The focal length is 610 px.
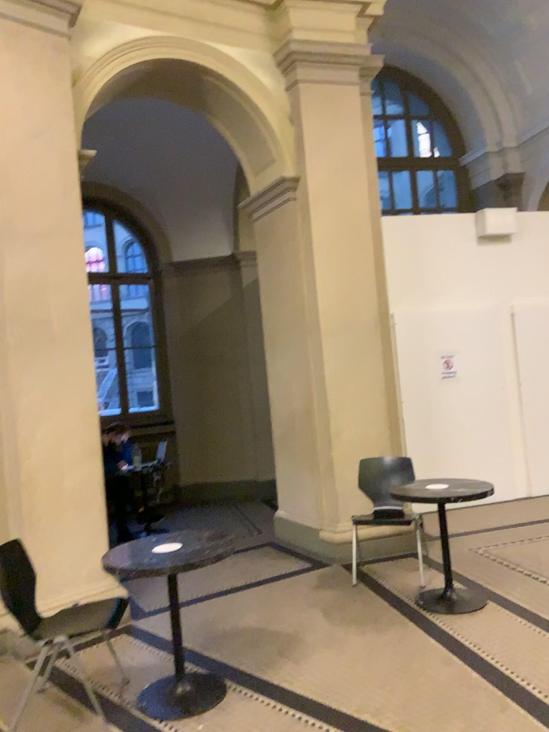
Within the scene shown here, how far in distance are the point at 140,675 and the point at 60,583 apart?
0.96m

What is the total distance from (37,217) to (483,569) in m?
3.83

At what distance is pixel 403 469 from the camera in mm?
4566

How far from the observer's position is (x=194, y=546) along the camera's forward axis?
113 inches

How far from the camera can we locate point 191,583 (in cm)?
444

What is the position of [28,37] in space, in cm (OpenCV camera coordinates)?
(-158, -207, 392)

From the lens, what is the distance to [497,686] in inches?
108

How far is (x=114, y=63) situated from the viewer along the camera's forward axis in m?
4.37

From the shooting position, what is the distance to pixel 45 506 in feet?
12.5

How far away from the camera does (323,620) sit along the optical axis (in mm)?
3604

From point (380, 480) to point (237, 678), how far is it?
6.32 feet

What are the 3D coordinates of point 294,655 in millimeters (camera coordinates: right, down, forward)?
(112, 1564, 3207)

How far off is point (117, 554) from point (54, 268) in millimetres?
1975

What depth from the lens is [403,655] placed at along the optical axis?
122 inches

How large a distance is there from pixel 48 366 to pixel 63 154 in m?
1.41

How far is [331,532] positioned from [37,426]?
236 centimetres

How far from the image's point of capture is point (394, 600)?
3805mm

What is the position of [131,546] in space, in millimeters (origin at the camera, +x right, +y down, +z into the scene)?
(-678, 900, 2912)
